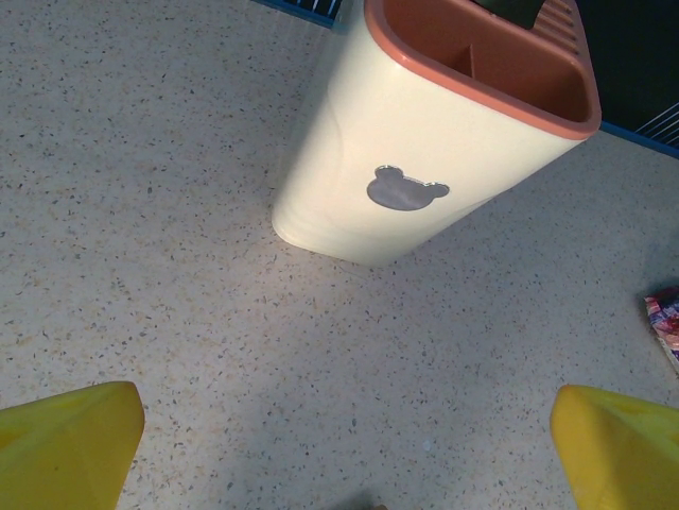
(1) What do the fingertips have to move, sideways, up/down and forward/back, to reach the cream pot at 403,181? Use millimeters. Tell me briefly.
Solution: 33 mm right, 1 mm up and 167 mm forward to get there.
